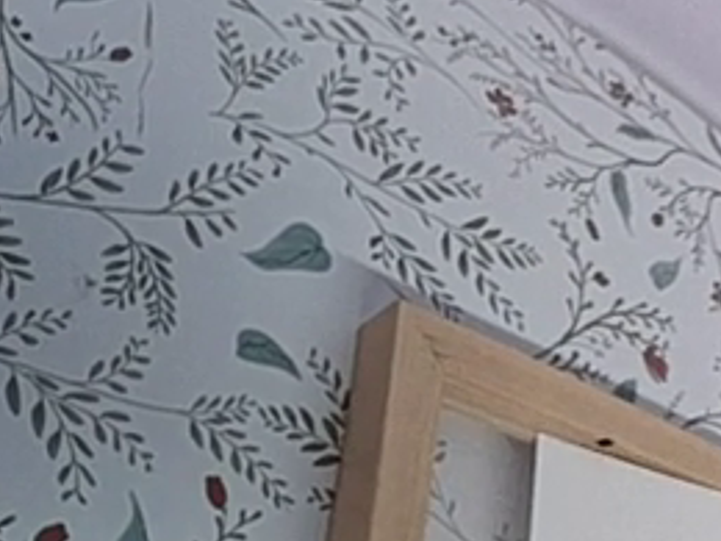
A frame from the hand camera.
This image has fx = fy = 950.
### Does the spot at pixel (600,456) sit beyond the 80cm mark from the camera?
(A) No
(B) Yes
(A)

### Along the viewing direction, how far away is the spot at pixel (184,428)?
(A) 13cm
(B) 26cm
(C) 112cm
(D) 54cm
(B)

### What distance is there between the spot at pixel (666,287) and the spot at pixel (40,129)?
(A) 28cm
(B) 56cm
(A)

### So how far away from us is the spot at pixel (666,287) in this picture?
(A) 42cm
(B) 21cm
(A)

### Estimate the distance from the camera to the spot at pixel (611,531).
(A) 60cm
(B) 31cm
(C) 115cm
(D) 220cm
(B)

### depth of the spot at pixel (40,345)
(A) 47cm
(B) 25cm
(B)

